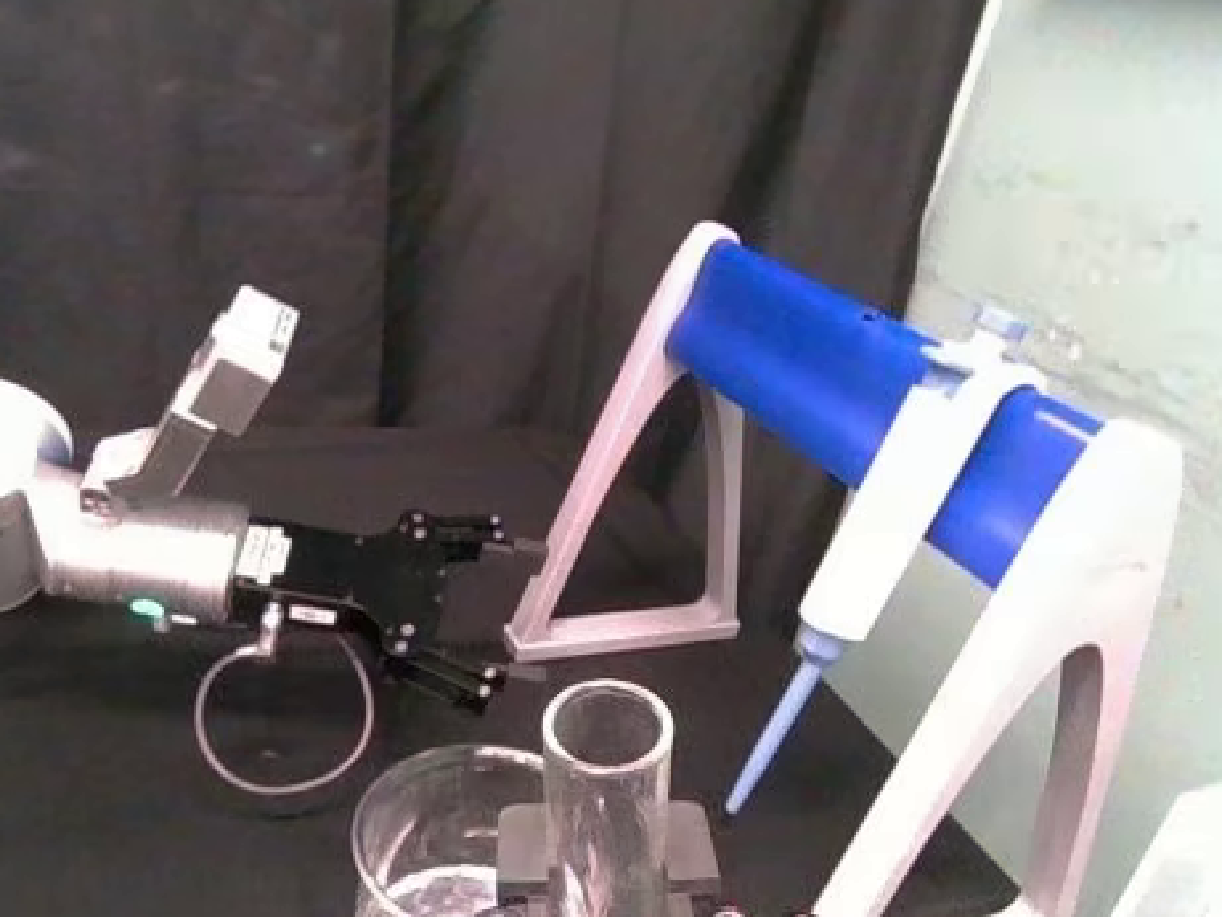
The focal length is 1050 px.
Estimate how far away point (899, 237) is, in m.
0.956
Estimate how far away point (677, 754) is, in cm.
60.8
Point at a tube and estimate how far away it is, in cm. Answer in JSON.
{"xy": [605, 727], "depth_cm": 13.8}
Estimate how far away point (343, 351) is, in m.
0.919
